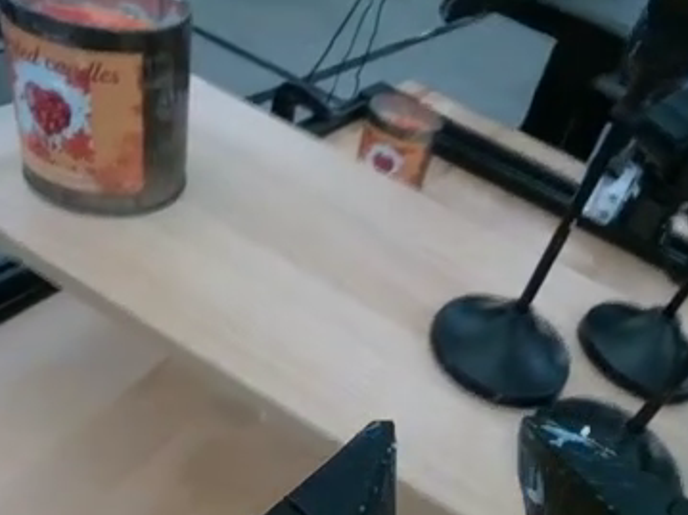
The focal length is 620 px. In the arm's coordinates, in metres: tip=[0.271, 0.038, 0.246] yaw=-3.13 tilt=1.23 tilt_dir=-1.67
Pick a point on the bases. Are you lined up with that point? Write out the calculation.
Bases: at (501, 349)
Going straight down, the gripper lands: below the picture
Error right in the picture ~ 0.064 m
Error up in the picture ~ 0.134 m
Picture right, in the arm's axes = (cos(yaw), sin(yaw)) = (cos(-3.13), sin(-3.13)) = (-1.000, -0.012)
Picture up, in the arm's axes = (-sin(yaw), cos(yaw)) = (0.012, -1.000)
Move = error right * picture right + error up * picture up = 0.064 * (-1.000, -0.012) + 0.134 * (0.012, -1.000) = (-0.062, -0.135) m
New position = tip + move = (0.271, 0.038) + (-0.062, -0.135) = (0.209, -0.097) m
Length of the move = sqrt((-0.062)**2 + (-0.135)**2) = 0.149 m
Lined up (within 0.02 m)? 0.149 >= 0.02, so no
